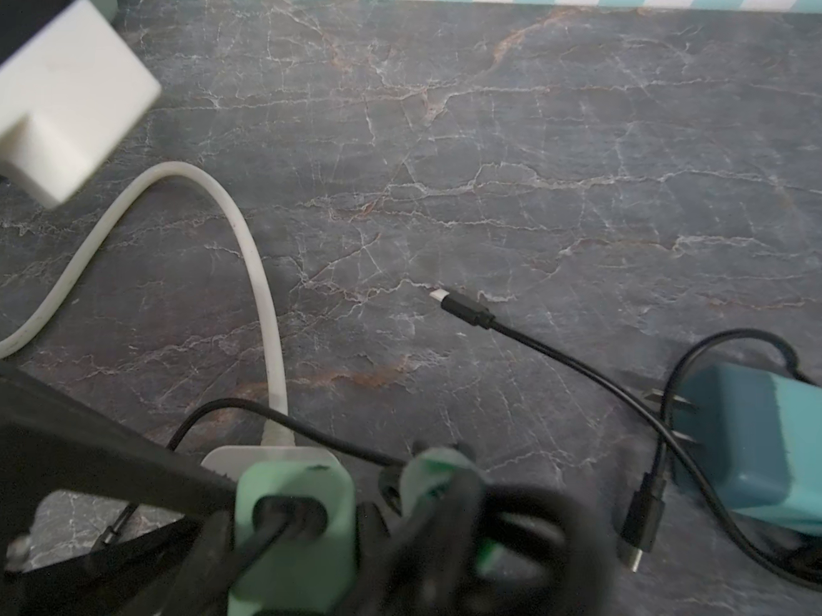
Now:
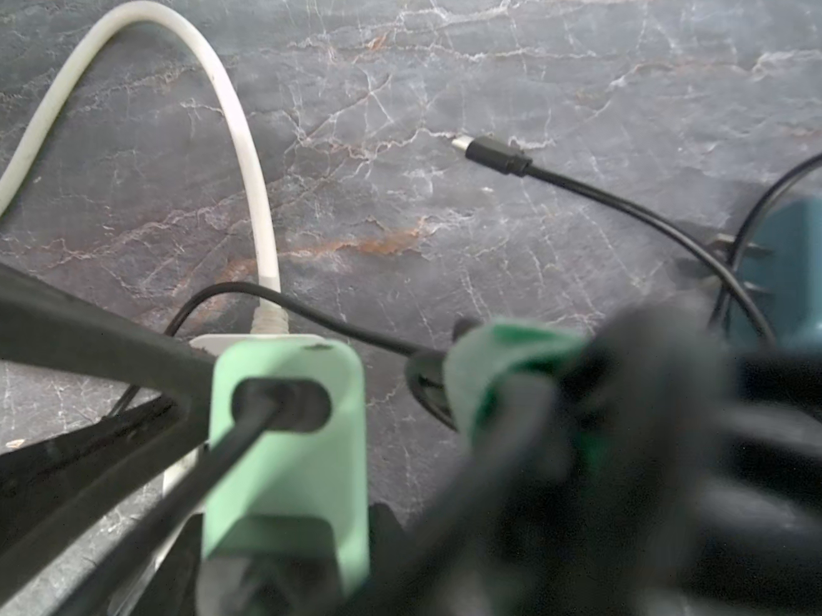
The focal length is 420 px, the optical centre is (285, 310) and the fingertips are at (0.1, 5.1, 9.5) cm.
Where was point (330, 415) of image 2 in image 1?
[326, 527]
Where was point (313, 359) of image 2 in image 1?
[315, 479]
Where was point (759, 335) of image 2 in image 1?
[695, 480]
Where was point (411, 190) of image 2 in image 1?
[397, 330]
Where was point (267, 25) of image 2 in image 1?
[280, 187]
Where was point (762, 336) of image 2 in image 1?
[697, 481]
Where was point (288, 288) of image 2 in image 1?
[292, 412]
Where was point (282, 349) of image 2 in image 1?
[291, 470]
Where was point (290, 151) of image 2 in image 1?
[294, 291]
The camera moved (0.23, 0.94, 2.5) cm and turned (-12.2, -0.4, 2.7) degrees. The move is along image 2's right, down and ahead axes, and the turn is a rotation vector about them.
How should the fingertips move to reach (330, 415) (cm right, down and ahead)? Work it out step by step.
Match in image 1: (326, 527)
Lens distortion: small, but non-square pixels can throw off triangulation
Depth ≈ 7.9 cm
Right of the camera = (x − centre x) × depth ÷ focal length = (330 − 285) × 7.9 ÷ 420 = 0.8 cm
Down from the camera = (y − centre y) × depth ÷ focal length = (415 − 310) × 7.9 ÷ 420 = 2.0 cm
From the fingertips = (right, down, depth) − fingertips = (0.8, 2.0, 7.9) − (0.1, 5.1, 9.5) = (0.7, -3.1, -1.6) cm
Between the fingers? no
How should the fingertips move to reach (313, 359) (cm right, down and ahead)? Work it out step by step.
Match in image 1: (315, 479)
Lens distortion: small, but non-square pixels can throw off triangulation
Depth ≈ 8.1 cm
Right of the camera = (x − centre x) × depth ÷ focal length = (313 − 285) × 8.1 ÷ 420 = 0.5 cm
Down from the camera = (y − centre y) × depth ÷ focal length = (359 − 310) × 8.1 ÷ 420 = 0.9 cm
From the fingertips = (right, down, depth) − fingertips = (0.5, 0.9, 8.1) − (0.1, 5.1, 9.5) = (0.4, -4.2, -1.4) cm
Between the fingers? no
